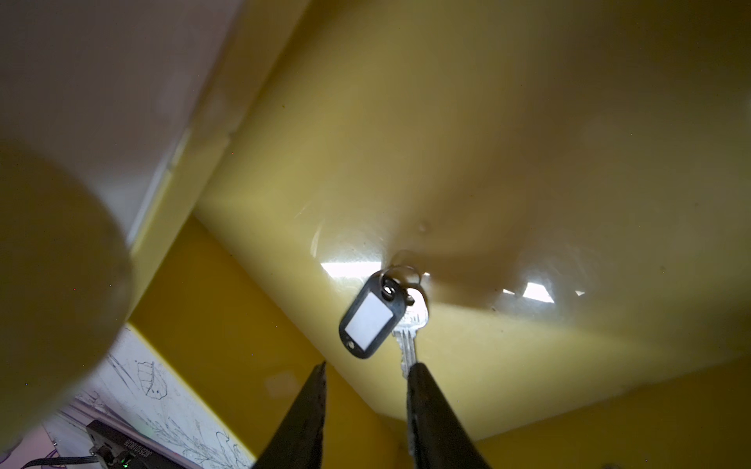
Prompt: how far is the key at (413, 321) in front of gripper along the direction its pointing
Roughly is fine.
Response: around 0.03 meters

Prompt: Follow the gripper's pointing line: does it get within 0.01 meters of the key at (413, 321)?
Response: no

